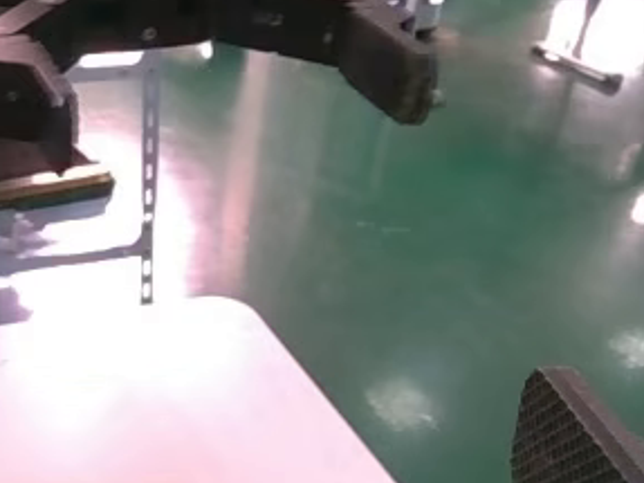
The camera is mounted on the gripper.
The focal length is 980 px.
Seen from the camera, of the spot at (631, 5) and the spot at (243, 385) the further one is the spot at (631, 5).
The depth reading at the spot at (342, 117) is 3.51 m.
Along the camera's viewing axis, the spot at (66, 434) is 0.90 m out.
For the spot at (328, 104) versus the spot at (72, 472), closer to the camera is the spot at (72, 472).
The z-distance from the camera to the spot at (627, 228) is 2.96 m.
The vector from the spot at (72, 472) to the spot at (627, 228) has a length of 2.37 m.
